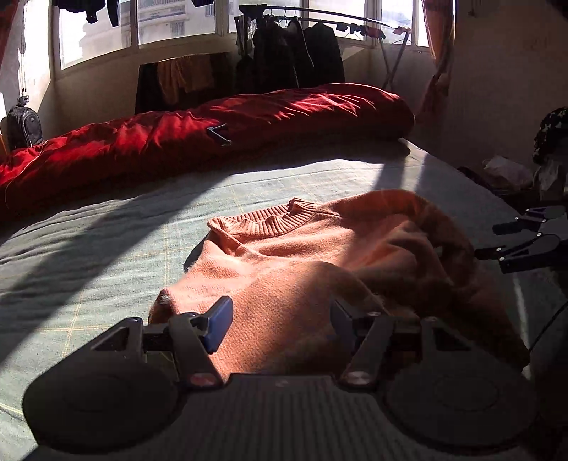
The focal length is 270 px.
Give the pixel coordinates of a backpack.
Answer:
(23, 128)

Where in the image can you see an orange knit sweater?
(302, 255)

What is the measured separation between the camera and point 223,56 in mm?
1454

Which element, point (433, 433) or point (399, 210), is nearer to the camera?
point (433, 433)

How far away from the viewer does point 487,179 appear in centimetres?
102.2

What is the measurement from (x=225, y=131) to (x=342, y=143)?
391 millimetres

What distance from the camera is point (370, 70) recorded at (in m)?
2.31

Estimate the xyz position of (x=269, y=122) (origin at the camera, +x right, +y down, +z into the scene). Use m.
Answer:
(-0.036, -0.349, 0.740)

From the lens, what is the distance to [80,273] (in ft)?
1.23

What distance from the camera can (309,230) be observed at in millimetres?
456

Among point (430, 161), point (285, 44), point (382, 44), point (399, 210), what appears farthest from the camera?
point (382, 44)

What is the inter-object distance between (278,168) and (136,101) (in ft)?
4.46

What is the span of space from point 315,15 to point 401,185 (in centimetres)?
224.5

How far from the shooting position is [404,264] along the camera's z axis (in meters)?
0.26

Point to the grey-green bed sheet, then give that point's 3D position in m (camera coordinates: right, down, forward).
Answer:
(106, 248), at (-0.338, 0.018, 0.432)

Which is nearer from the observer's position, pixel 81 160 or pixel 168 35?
pixel 81 160

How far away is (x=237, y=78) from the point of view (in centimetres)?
171.4

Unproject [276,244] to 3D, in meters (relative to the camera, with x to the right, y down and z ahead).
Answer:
(-0.008, 0.008, 0.414)

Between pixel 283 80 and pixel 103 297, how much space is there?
1.43 meters

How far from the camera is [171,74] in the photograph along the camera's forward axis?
134.7cm

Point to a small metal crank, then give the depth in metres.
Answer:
(219, 137), 0.723 metres

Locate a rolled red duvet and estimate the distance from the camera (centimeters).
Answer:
(248, 120), 75.9 centimeters
